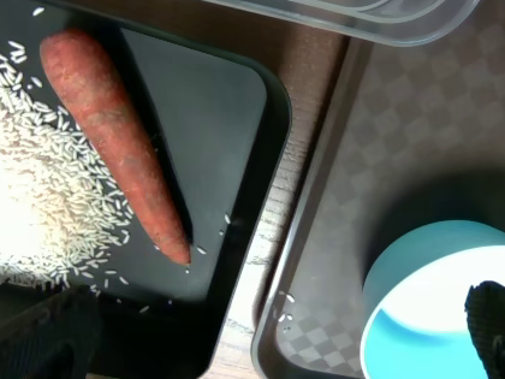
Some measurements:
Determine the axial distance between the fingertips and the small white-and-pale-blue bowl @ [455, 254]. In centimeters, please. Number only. 7.4
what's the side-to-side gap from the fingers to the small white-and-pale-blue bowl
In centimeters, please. 8.2 to the right
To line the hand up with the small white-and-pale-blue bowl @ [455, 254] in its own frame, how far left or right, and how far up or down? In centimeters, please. 8.2 to the right; 4.5 down
